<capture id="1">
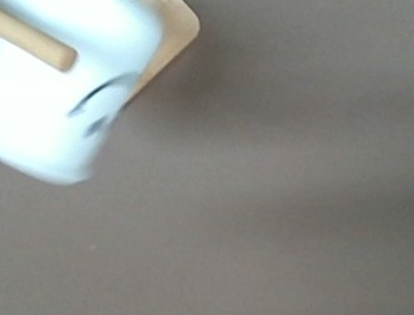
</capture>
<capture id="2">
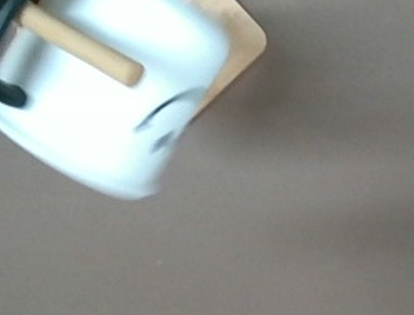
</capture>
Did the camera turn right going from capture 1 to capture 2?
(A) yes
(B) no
(B) no
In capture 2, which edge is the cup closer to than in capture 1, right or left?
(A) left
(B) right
(B) right
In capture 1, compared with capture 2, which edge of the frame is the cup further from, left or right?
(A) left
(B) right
(B) right
